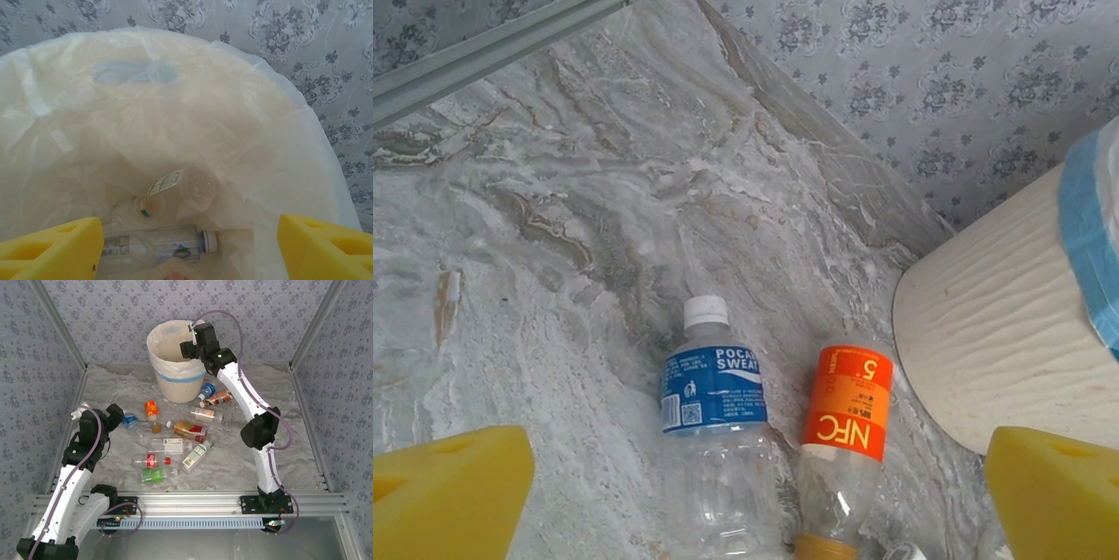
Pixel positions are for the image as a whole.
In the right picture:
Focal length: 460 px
Query: How far is the fingertip position from the blue-labelled bottle at (714, 391)?
Result: about 185 mm
